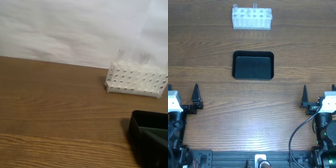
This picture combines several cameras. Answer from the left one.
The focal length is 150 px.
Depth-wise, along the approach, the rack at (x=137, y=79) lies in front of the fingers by 35.5 centimeters.
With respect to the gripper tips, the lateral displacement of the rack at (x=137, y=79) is 21.4 centimeters right.
